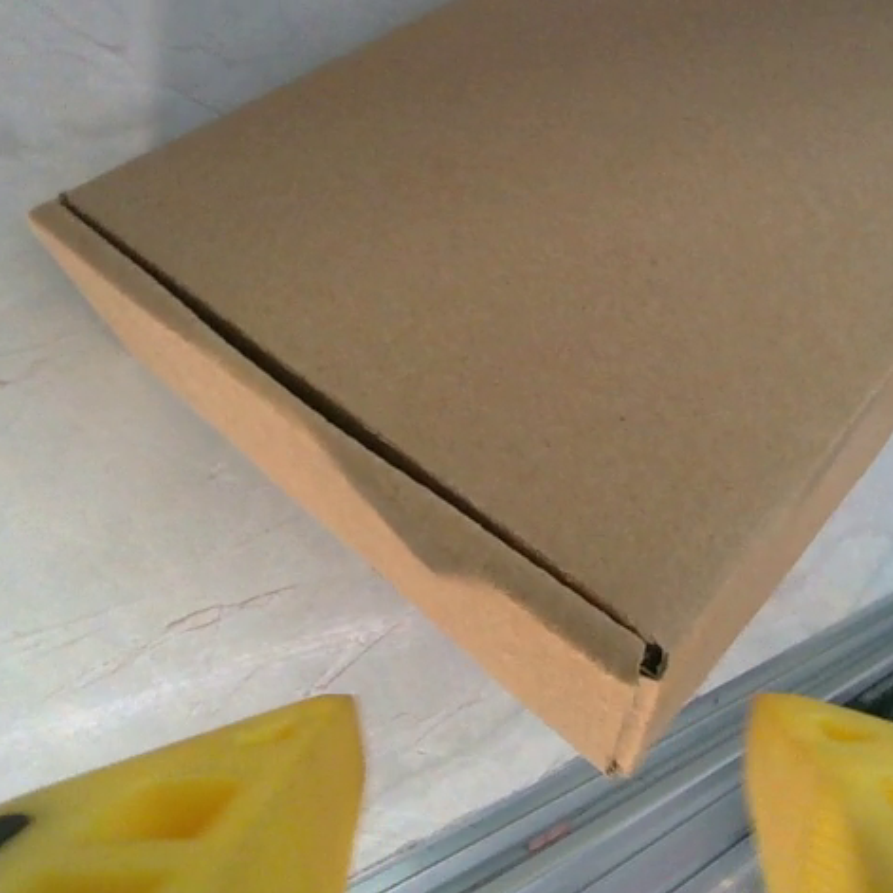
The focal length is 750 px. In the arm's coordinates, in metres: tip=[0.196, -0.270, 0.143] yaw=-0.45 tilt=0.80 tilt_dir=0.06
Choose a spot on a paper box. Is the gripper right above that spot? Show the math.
Paper box: at (522, 283)
Spot straight below the gripper: (218, 562)
Offset right in the image ≈ 0.020 m
Offset up in the image ≈ 0.061 m
Image right, in the arm's axes = (cos(yaw), sin(yaw)) = (cos(-0.45), sin(-0.45)) = (0.900, -0.435)
Image up, in the arm's axes = (-sin(yaw), cos(yaw)) = (0.435, 0.900)
Move = offset right · image right + offset up · image up = 0.020 · (0.900, -0.435) + 0.061 · (0.435, 0.900) = (0.045, 0.046) m
Target = tip + move = (0.196, -0.270) + (0.045, 0.046) = (0.241, -0.224) m
Length of the move = √(0.045² + 0.046²) = 0.064 m
Lined up (within 0.02 m)? 0.064 ≥ 0.02, so no
